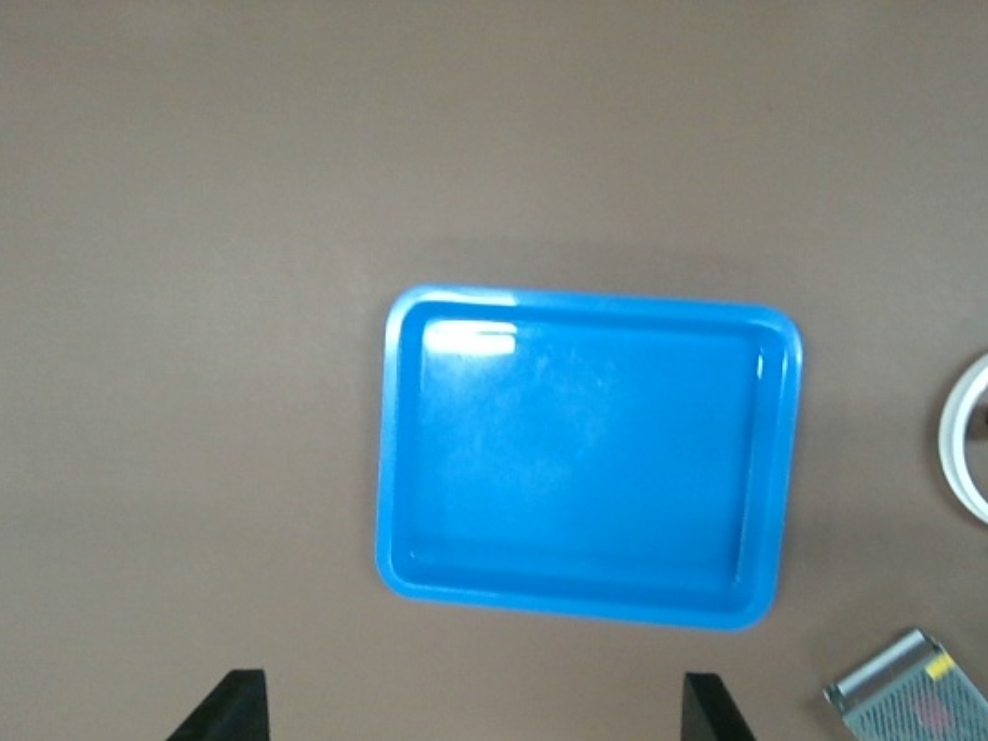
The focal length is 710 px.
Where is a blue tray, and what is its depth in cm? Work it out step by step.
Position in the image: (401, 556)
Edges: (381, 444), (790, 471)
Size in the image = √((790 − 381)² + (471 − 444)²) = 410 px
Physical size ≈ 33.5 cm
Distance = focal length × physical size ÷ size in the image = 710 × 33.5 ÷ 410 = 58.0 cm
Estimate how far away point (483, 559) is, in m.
0.622
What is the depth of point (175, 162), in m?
0.604
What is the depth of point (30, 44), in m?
0.602
